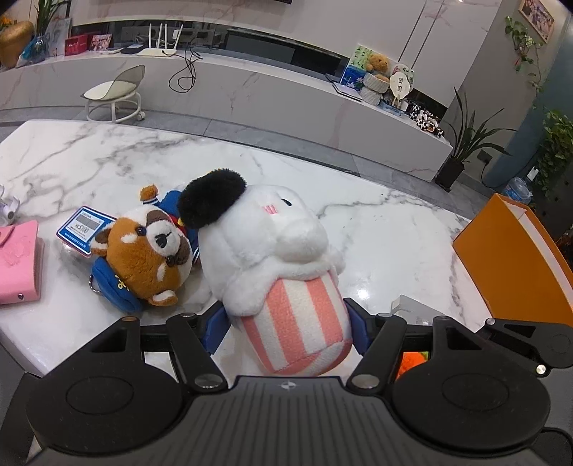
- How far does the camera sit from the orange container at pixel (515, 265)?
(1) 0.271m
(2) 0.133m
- 1
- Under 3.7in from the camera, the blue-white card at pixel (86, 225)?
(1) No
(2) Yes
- 1
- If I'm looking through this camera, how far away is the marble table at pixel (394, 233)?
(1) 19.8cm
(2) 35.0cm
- 2
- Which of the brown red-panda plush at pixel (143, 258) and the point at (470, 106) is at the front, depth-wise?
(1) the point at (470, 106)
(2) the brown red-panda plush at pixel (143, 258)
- 2
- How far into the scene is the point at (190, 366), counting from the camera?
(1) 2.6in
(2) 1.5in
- 1
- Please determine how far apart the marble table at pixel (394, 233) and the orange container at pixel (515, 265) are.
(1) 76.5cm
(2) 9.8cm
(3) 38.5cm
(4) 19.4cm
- 4
